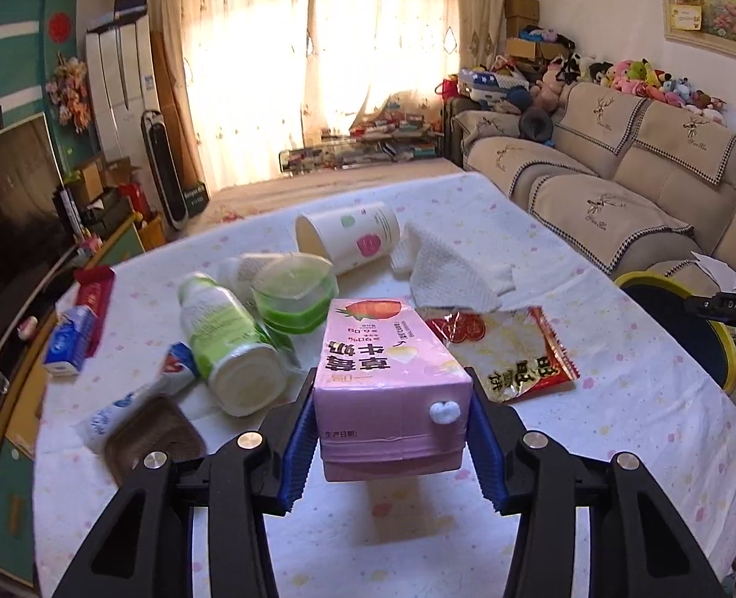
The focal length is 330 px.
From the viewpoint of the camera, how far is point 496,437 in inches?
3.00

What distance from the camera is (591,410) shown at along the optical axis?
0.184m

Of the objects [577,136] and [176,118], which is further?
[176,118]

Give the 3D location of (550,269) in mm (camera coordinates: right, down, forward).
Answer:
(191, -31, 306)

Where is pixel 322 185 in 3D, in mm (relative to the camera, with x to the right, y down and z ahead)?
(-306, -756, 2083)

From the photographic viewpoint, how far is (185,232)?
6.774 feet

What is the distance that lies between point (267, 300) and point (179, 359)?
0.303ft

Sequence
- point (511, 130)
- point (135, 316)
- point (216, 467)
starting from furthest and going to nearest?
point (511, 130) > point (135, 316) > point (216, 467)

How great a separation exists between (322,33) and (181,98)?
4.139 feet

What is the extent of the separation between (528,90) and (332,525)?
2.629 metres

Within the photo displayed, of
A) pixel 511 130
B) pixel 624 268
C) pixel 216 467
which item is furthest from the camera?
pixel 511 130

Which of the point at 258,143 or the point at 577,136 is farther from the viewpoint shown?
the point at 258,143

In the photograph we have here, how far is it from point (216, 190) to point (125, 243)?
1.172 meters

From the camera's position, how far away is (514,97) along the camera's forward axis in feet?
5.957

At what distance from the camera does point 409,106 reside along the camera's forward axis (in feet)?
8.030

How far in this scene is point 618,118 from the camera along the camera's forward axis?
1.238m

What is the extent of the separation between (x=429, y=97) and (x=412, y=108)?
18.2 cm

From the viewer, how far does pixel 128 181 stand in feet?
5.516

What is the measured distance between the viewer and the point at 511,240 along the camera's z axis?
1.149 feet

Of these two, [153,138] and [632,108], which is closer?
[632,108]

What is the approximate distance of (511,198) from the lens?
1.553 metres

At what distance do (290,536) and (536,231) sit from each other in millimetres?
391

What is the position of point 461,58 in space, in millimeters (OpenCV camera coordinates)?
(775, -2087, 2194)
